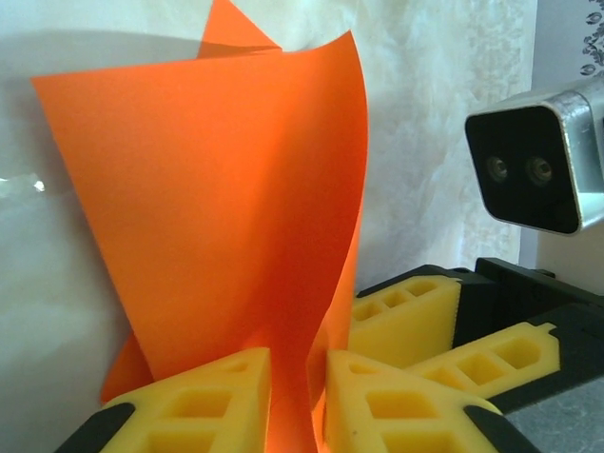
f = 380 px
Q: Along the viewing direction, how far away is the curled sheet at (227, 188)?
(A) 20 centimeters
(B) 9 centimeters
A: B
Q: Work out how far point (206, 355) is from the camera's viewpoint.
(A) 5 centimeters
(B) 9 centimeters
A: B
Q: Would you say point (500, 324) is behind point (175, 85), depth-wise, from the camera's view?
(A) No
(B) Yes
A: B
